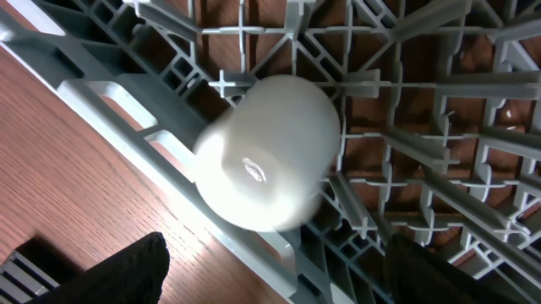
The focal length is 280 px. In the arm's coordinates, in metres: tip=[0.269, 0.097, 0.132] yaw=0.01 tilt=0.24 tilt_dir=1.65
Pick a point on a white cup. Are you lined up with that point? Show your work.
White cup: at (265, 149)
Going straight down, the gripper lands at: (272, 204)
Gap right in the picture ~ -0.004 m
Gap up in the picture ~ 0.028 m
Picture right, in the arm's axes = (cos(yaw), sin(yaw)) = (cos(0.01), sin(0.01)) = (1.000, 0.010)
Picture up, in the arm's axes = (-sin(yaw), cos(yaw)) = (-0.010, 1.000)
Move = gap right * picture right + gap up * picture up = -0.004 * (1.000, 0.010) + 0.028 * (-0.010, 1.000) = (-0.004, 0.028) m
Goal = tip + move = (0.269, 0.097) + (-0.004, 0.028) = (0.265, 0.125) m
Distance to move = sqrt((-0.004)**2 + 0.028**2) = 0.028 m
Lined up (within 0.02 m)? 0.028 >= 0.02, so no
